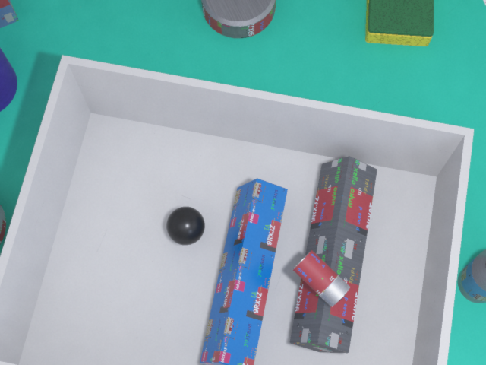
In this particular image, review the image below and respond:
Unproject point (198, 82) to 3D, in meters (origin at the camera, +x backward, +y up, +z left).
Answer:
(-0.757, 0.096, 0.043)

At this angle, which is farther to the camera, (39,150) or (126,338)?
(126,338)

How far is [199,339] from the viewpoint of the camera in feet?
2.603

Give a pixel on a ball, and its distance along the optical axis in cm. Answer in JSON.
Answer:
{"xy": [185, 226], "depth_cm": 79.2}

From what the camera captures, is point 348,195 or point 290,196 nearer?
point 348,195

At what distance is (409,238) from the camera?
82.6 centimetres

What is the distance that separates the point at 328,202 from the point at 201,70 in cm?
22.1

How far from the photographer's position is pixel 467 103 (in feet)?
2.882

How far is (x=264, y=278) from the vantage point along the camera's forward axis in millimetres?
769

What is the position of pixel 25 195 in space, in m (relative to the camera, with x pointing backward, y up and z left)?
(-0.721, -0.012, 0.199)

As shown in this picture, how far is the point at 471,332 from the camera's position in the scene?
0.796 m

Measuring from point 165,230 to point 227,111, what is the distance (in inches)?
5.61

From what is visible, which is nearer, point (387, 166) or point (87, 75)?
point (87, 75)

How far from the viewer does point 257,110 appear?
779 millimetres

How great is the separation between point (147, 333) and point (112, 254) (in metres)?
0.091

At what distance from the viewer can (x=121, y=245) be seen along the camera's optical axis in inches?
32.50

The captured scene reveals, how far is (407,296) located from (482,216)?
0.400ft

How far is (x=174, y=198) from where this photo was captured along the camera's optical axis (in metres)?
0.842

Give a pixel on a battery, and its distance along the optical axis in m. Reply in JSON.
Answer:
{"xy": [321, 278], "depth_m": 0.727}
